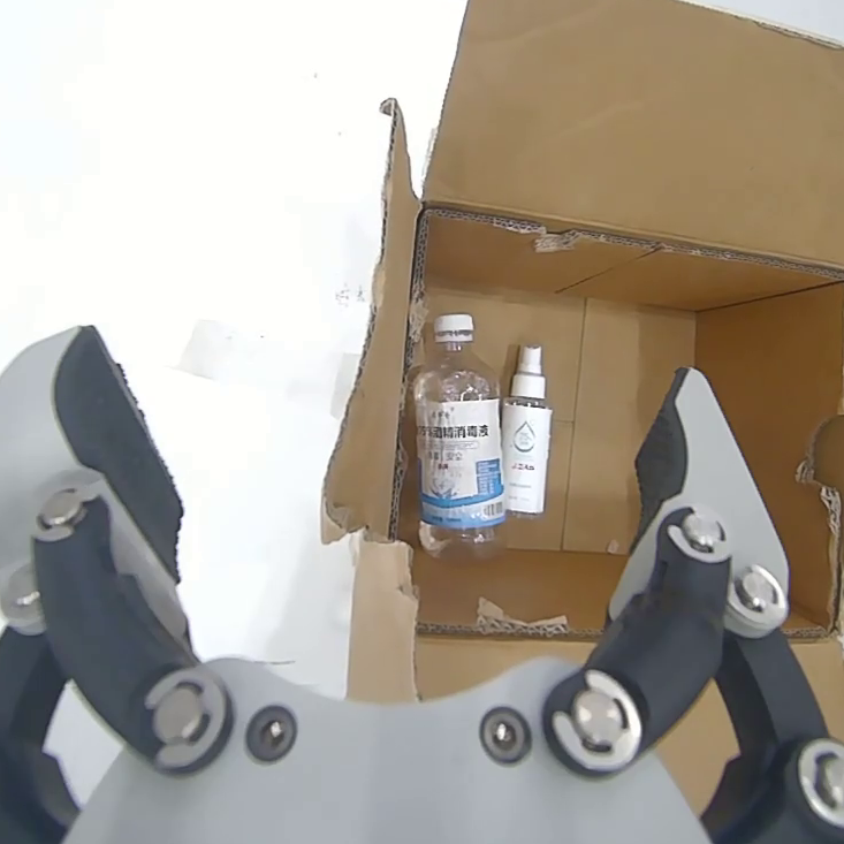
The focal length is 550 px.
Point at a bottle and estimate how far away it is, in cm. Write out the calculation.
Position in the image: (456, 393)
Endpoints: (452, 314), (463, 551)
Size in pixels = sqrt((463 - 452)**2 + (551 - 314)**2) = 237 px
Real size ~ 17.5 cm
Depth = focal length * real size / size in pixels = 550 * 17.5 / 237 = 40.6 cm
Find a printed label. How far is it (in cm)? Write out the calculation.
Position in the image: (462, 491)
Endpoints: (458, 402), (463, 529)
Size in pixels = sqrt((463 - 458)**2 + (529 - 402)**2) = 127 px
Real size ~ 9.0 cm
Depth = focal length * real size / size in pixels = 550 * 9.0 / 127 = 39.0 cm
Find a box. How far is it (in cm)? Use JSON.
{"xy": [651, 187], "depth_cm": 30.3}
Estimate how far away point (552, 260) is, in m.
0.384
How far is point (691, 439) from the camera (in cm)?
9.8
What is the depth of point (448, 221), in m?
0.324
